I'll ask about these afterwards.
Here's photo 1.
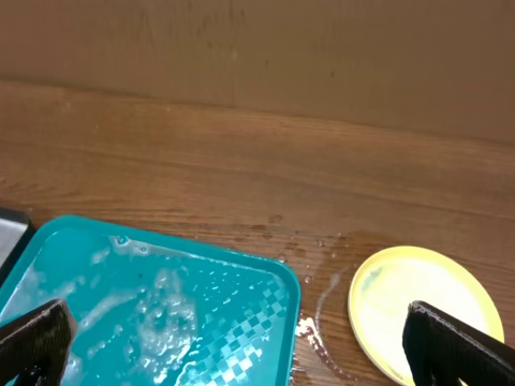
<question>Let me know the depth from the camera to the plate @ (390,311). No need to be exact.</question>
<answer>about 48 centimeters</answer>
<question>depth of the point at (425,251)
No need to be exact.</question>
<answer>about 50 centimeters</answer>
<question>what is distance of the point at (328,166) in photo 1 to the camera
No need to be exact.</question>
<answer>about 62 centimeters</answer>
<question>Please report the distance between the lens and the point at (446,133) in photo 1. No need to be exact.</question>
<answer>about 67 centimeters</answer>
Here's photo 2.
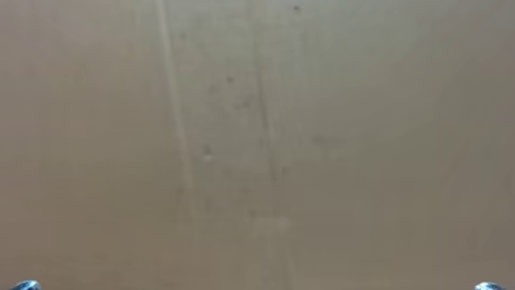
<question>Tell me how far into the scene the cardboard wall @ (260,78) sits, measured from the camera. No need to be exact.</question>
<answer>about 64 centimeters</answer>
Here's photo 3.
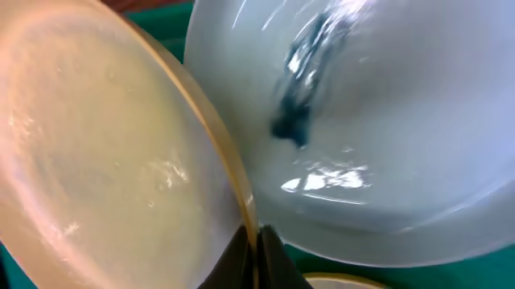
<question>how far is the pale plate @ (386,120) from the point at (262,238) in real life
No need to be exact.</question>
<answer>about 10 centimeters</answer>
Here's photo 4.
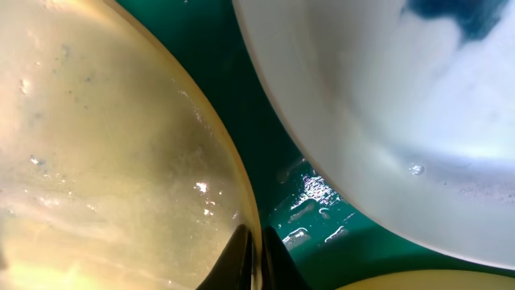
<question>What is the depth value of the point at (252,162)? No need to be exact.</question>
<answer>about 9 centimeters</answer>
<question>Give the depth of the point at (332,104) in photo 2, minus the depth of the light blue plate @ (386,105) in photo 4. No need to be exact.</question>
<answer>53 centimeters</answer>
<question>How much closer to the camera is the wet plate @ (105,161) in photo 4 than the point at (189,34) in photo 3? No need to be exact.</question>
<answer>4 centimeters</answer>
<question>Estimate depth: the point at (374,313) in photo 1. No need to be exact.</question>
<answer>about 47 centimeters</answer>
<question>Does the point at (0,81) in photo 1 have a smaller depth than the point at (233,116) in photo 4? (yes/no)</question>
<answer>no</answer>
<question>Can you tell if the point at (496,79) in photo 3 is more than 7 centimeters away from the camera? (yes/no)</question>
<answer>yes</answer>
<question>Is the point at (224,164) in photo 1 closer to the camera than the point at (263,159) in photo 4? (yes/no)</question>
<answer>no</answer>
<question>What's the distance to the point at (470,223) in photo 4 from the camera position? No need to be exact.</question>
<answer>about 9 centimeters</answer>
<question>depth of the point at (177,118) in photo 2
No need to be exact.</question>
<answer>about 69 centimeters</answer>
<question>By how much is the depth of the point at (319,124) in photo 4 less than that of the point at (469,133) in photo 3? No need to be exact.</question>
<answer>5 centimeters</answer>
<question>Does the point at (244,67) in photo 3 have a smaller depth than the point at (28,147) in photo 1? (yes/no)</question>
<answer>yes</answer>
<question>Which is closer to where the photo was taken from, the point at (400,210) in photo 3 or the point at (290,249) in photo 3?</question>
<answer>the point at (400,210) in photo 3</answer>
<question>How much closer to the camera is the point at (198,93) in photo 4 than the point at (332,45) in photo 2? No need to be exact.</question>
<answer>52 centimeters</answer>
